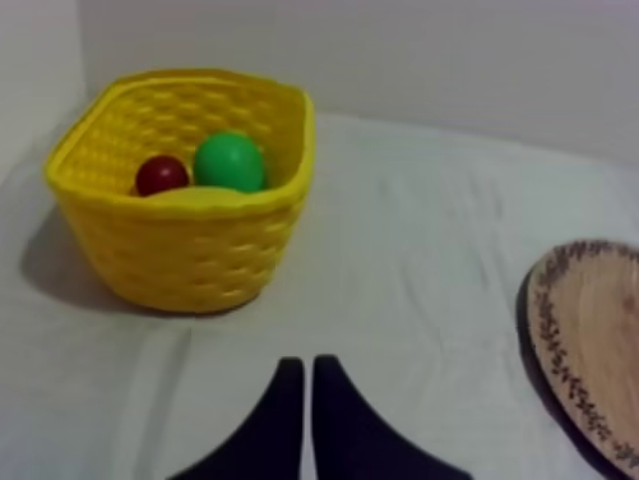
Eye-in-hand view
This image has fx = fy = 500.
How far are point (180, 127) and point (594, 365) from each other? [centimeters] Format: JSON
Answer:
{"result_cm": 42.0}
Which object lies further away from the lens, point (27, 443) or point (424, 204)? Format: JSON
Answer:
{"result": "point (424, 204)"}
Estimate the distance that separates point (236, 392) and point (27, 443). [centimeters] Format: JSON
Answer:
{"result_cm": 14.2}
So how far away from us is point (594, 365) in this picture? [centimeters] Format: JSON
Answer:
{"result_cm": 32.6}
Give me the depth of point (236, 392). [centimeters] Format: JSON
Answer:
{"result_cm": 30.5}
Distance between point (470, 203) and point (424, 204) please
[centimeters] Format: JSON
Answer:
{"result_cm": 5.2}
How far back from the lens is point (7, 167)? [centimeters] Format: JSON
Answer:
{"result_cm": 46.3}
